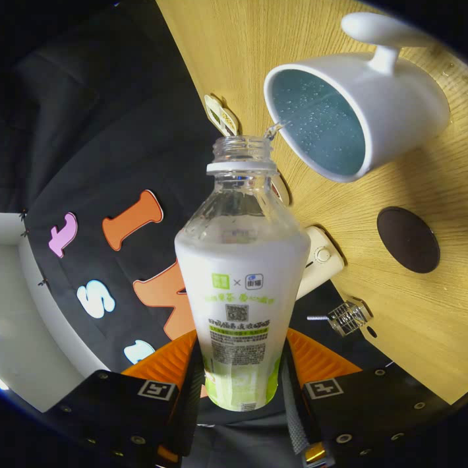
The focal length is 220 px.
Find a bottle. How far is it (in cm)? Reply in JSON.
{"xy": [242, 277], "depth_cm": 7.6}
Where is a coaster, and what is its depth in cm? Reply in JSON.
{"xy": [408, 240], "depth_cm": 21.9}
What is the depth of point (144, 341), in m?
0.79
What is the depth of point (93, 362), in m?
0.92
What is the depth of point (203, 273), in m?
0.08
